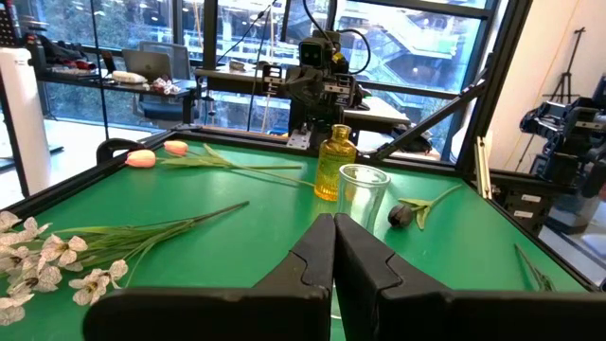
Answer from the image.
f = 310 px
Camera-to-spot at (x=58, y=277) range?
About 10.9 in from the camera.
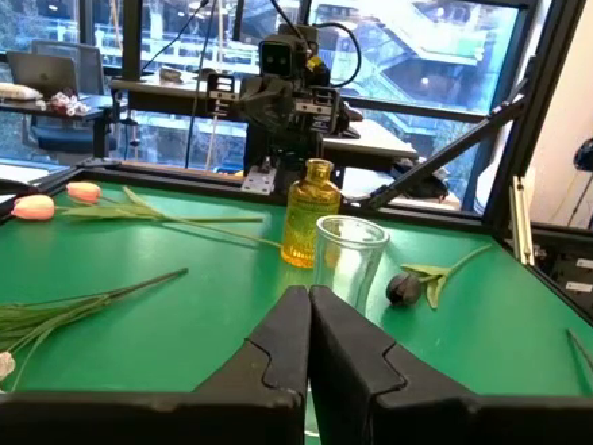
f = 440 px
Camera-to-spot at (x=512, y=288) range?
About 24.0 in from the camera.
